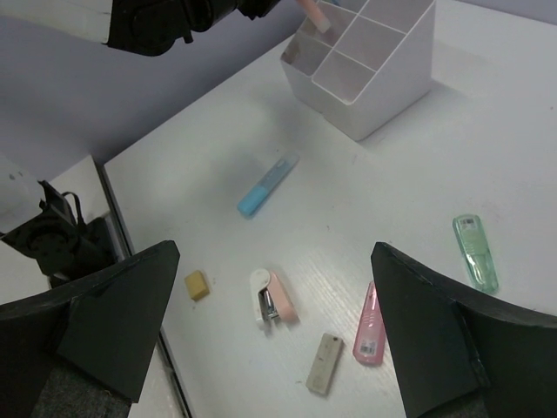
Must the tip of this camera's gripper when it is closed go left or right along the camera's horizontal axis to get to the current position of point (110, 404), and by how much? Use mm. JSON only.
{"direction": "left", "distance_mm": 44}

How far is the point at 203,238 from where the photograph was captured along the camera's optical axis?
0.481 meters

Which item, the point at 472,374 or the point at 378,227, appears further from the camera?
the point at 378,227

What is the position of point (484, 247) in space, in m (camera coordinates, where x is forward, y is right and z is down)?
(0.341, 0.200, 0.041)

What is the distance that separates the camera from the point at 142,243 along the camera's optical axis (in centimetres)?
51.4

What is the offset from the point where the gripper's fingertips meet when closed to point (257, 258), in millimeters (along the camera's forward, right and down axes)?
(285, -31, 46)

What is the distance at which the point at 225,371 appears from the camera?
0.365 meters

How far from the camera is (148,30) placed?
332 millimetres

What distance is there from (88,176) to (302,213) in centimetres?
45.4

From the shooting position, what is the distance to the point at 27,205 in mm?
374

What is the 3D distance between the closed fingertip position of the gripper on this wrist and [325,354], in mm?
229

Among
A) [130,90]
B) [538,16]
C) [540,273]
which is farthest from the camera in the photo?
[130,90]

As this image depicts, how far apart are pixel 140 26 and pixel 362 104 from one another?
0.884 feet

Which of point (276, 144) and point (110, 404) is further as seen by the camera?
point (276, 144)

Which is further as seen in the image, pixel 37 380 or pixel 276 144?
pixel 276 144

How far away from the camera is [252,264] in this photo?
0.431 m

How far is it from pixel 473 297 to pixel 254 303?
0.309 meters

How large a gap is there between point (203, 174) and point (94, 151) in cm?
29.4

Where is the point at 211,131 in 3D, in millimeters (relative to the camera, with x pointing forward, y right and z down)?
(618, -134, -136)

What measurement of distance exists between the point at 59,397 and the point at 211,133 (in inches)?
22.50

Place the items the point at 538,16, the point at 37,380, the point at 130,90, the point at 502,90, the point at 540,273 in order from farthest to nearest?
the point at 130,90 → the point at 538,16 → the point at 502,90 → the point at 540,273 → the point at 37,380

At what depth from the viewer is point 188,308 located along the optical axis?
424 mm

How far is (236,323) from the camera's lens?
1.288 ft

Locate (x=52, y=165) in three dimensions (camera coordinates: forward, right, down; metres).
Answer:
(0.665, -0.459, -0.082)

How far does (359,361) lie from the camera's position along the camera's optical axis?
0.329m

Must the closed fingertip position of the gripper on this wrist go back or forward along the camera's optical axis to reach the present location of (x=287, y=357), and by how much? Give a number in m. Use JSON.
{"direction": "forward", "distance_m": 0.204}

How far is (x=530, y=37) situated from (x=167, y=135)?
620 millimetres
